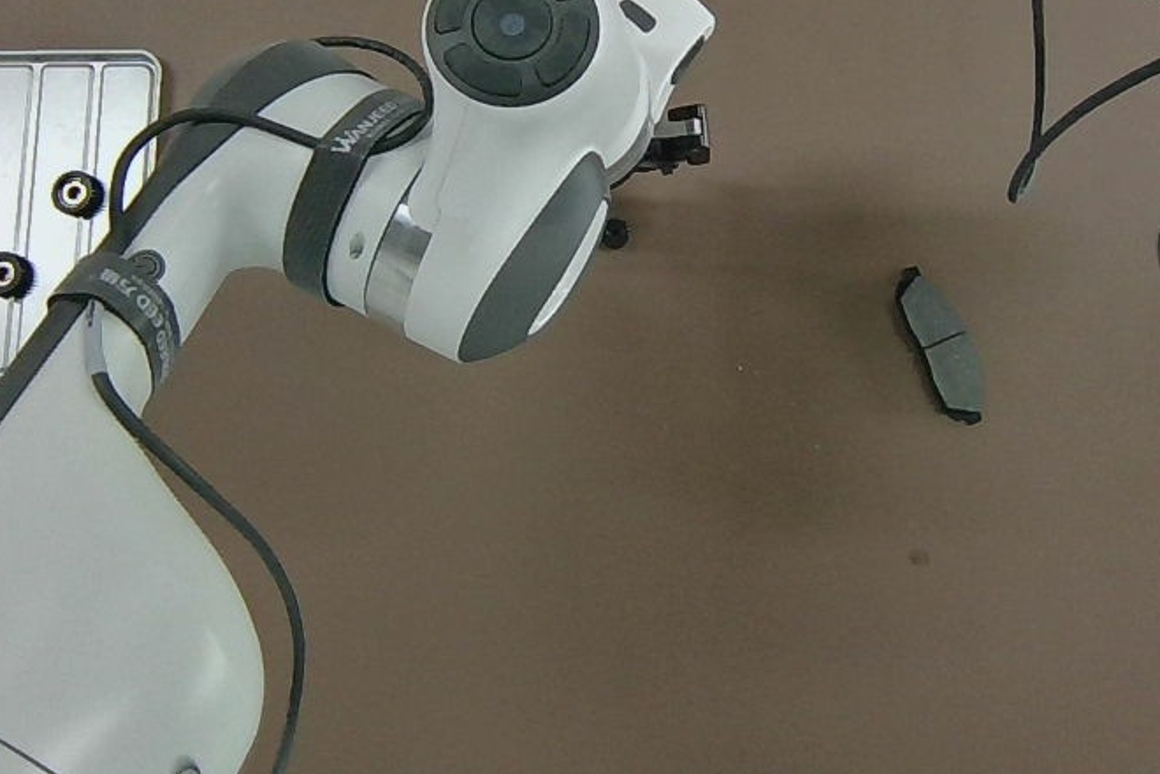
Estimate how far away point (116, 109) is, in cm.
88.5
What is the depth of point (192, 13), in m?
0.896
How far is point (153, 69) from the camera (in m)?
0.887
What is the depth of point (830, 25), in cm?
89.9
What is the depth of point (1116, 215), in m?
0.886
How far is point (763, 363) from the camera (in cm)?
86.1
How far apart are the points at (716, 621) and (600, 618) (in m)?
0.082
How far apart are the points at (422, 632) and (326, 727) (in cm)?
8.8
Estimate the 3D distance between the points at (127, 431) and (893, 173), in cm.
58.0
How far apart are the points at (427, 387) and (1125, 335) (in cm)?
50.4
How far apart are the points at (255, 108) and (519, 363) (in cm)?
38.1
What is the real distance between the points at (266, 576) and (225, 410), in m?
0.119
